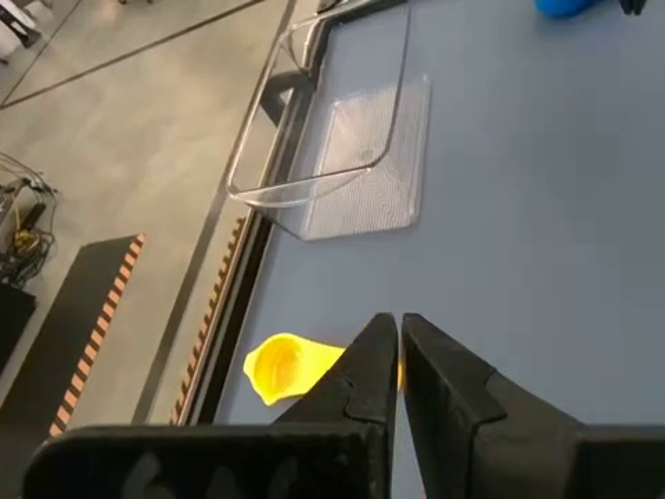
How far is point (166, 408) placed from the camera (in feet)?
5.25

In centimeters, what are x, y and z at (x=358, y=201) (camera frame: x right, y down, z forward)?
(2.6, -4.7, 44.7)

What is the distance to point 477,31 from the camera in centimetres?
50.1

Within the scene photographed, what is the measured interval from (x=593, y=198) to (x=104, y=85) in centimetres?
399.6

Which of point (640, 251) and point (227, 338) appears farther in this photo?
point (227, 338)

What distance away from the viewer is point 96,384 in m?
1.85

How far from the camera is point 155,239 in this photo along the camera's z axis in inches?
86.20

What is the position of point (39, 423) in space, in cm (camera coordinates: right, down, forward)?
(-119.0, 70.8, 186.9)

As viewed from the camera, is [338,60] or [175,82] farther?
[175,82]

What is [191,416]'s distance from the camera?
39.1 cm

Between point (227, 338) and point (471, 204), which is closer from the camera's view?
point (471, 204)

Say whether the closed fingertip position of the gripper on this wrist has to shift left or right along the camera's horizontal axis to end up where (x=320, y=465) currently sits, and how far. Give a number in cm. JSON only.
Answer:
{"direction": "left", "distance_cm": 1.7}

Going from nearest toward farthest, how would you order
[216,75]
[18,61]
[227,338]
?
[227,338]
[216,75]
[18,61]

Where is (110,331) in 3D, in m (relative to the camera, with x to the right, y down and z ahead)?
(-0.960, 0.358, 1.985)

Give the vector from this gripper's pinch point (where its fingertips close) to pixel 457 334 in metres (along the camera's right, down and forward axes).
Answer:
(0.077, 0.043, 0.219)

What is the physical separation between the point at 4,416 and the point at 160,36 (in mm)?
2852

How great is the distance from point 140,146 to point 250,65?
82.2 cm

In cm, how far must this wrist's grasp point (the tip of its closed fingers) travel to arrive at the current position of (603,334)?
23.7

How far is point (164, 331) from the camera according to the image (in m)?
1.82

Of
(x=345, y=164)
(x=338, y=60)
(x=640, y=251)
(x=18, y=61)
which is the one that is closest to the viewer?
(x=640, y=251)

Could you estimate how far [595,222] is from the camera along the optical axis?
0.32 m

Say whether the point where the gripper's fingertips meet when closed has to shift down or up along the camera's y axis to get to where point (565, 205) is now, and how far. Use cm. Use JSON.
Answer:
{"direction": "up", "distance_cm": 5.4}

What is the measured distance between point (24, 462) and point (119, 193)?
139.5 centimetres

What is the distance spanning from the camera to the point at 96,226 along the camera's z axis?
2530mm

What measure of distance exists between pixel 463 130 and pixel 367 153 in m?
0.10

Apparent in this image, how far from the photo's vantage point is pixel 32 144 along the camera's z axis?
11.970 ft

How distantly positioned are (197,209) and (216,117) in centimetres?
65.9
